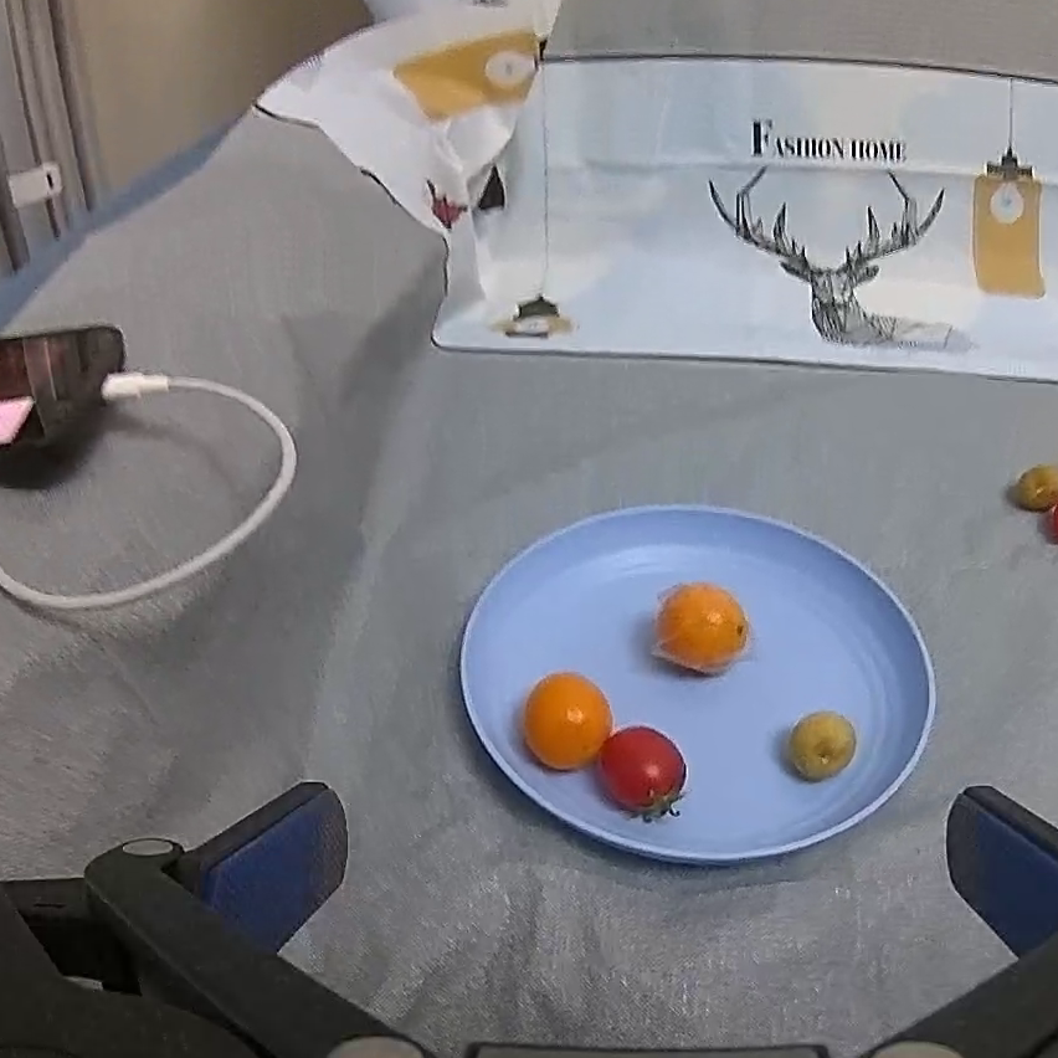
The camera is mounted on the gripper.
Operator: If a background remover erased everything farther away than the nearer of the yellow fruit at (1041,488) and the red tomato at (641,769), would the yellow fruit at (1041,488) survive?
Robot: no
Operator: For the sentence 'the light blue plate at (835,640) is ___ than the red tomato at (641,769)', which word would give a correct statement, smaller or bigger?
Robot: bigger
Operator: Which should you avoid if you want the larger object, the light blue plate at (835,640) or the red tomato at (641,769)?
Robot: the red tomato
